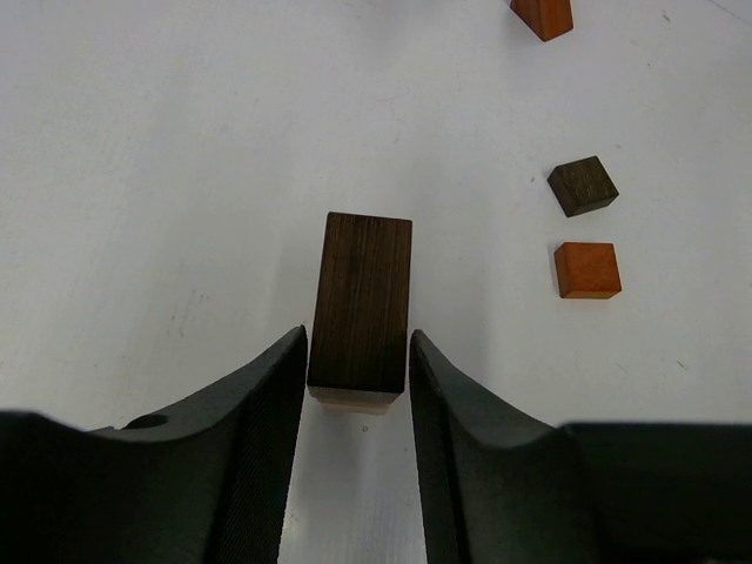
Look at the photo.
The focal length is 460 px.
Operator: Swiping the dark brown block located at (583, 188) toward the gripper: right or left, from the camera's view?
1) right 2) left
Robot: 2) left
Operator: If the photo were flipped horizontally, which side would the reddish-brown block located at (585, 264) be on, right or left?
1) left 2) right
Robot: 1) left
